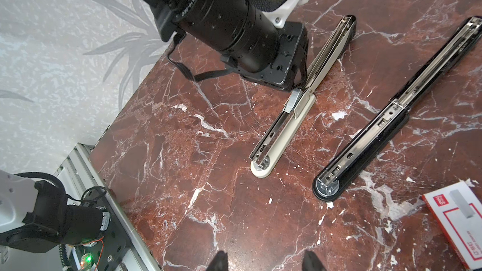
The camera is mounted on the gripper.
Q1. In this photo, which way should my eyes move to go from the cream stapler at (280, 136) to the black stapler at (396, 107), right or left?
A1. Right.

Q2. Placing cropped thumbnails of the cream stapler at (280, 136) and the black stapler at (396, 107) side by side in their original left-to-right order, which would be at the right end, the cream stapler at (280, 136) or the black stapler at (396, 107)?
A2. The black stapler.

